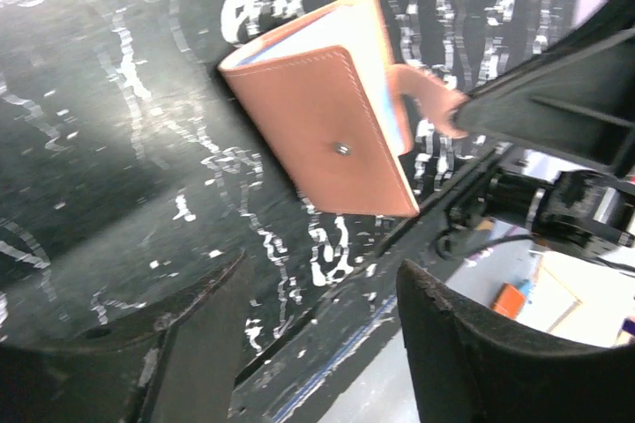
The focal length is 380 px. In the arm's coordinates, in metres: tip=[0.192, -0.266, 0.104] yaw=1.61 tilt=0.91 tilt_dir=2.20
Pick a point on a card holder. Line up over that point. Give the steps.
Card holder: pixel (319, 84)
Where the gripper would land: (204, 202)
Gap right in the image ~ 0.029 m
Gap up in the image ~ 0.062 m
Image right, in the arm's axes = (cos(yaw), sin(yaw)) = (cos(1.61), sin(1.61)) = (-0.039, 0.999)
Image up, in the arm's axes = (-sin(yaw), cos(yaw)) = (-0.999, -0.039)
Move = gap right * image right + gap up * image up = 0.029 * (-0.039, 0.999) + 0.062 * (-0.999, -0.039) = (-0.063, 0.027) m
Goal = tip + move = (0.192, -0.266) + (-0.063, 0.027) = (0.129, -0.239) m
Distance to move = sqrt((-0.063)**2 + 0.027**2) = 0.069 m
Lined up already (within 0.02 m)? 0.069 >= 0.02, so no
